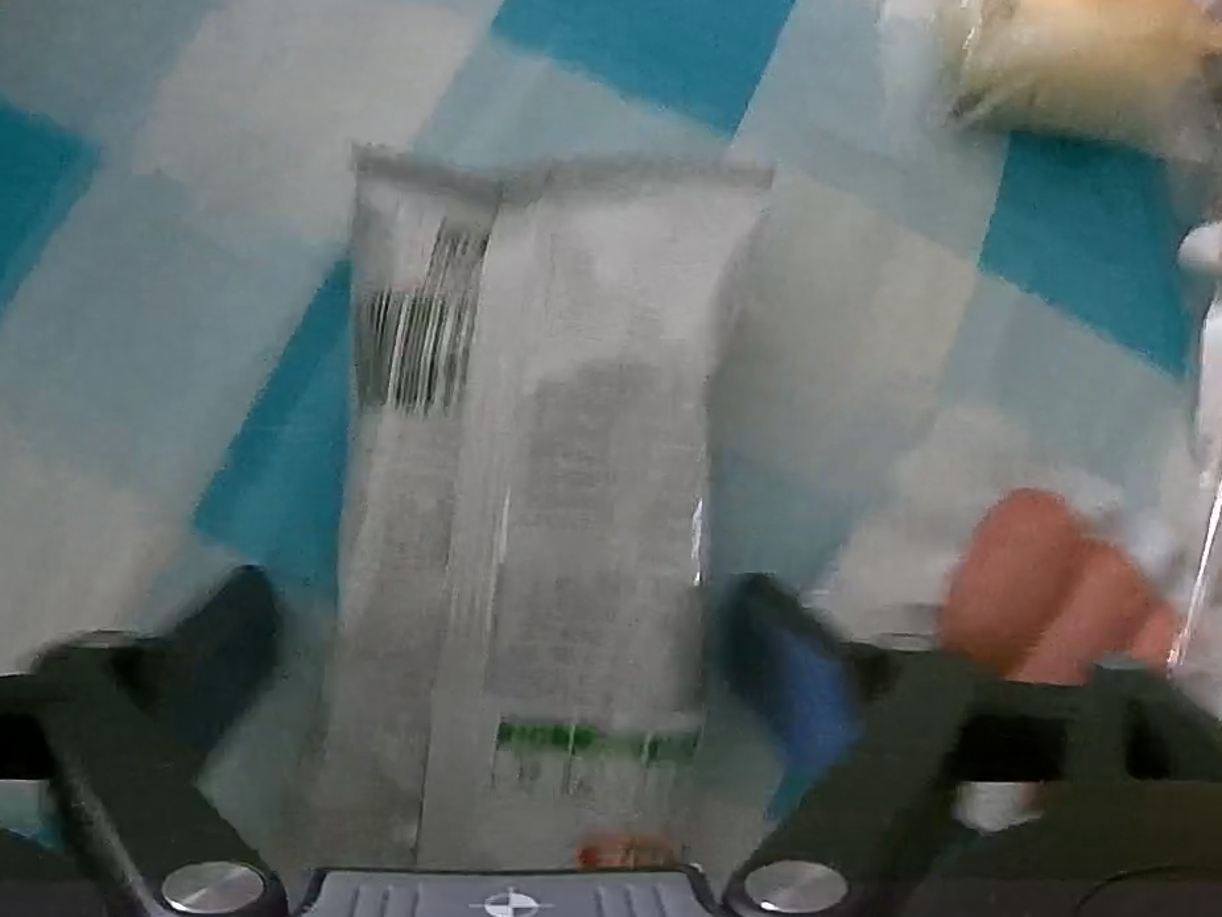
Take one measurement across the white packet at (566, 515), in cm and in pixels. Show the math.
Actual size ≈ 5.7 cm
Edge pixels: (346, 498), (707, 527)
Size in the image = √((707 − 346)² + (527 − 498)²) = 362 px
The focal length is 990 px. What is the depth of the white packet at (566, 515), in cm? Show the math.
Distance from the camera = focal length × actual size / size in the image = 990 × 5.7 / 362 = 15.6 cm
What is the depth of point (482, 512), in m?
0.150
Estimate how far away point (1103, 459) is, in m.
0.171
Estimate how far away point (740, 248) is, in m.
0.154
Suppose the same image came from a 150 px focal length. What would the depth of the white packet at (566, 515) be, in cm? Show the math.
Distance from the camera = focal length × actual size / size in the image = 150 × 5.7 / 362 = 2.4 cm
